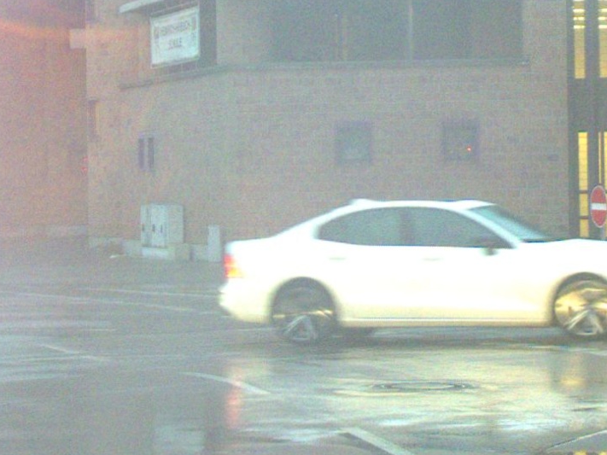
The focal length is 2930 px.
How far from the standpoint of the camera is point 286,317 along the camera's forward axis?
29355 millimetres

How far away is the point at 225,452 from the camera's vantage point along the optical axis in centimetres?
2946

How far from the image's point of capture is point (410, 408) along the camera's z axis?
2880 cm

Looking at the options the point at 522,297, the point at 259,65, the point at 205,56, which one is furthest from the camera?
the point at 205,56

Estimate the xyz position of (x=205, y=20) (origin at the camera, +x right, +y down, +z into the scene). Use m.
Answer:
(-2.43, -5.11, 72.38)

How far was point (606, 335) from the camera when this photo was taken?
92.6 feet

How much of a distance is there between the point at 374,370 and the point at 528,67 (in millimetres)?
38051

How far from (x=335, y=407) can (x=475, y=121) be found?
124ft

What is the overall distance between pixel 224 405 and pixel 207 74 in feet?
136

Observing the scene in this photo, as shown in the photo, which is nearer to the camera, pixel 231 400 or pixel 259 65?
pixel 231 400

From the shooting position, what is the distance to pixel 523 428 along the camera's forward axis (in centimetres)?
2848

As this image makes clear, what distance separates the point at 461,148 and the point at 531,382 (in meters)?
38.3

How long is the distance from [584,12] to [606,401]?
1528 inches

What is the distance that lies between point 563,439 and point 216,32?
44.0 meters

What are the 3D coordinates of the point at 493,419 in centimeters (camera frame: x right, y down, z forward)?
(185, 186, 2852)

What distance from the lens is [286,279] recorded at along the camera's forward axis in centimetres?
2943

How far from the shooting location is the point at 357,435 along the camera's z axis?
28907mm

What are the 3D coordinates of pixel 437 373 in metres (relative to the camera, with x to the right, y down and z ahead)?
(1.31, 1.42, 28.69)

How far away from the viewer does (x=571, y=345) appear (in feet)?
88.4

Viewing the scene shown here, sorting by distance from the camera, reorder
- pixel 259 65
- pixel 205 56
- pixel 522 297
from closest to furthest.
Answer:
1. pixel 522 297
2. pixel 259 65
3. pixel 205 56

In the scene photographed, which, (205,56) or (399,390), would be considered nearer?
(399,390)

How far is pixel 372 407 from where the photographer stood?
95.0 feet

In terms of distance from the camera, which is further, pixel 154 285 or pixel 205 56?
pixel 205 56
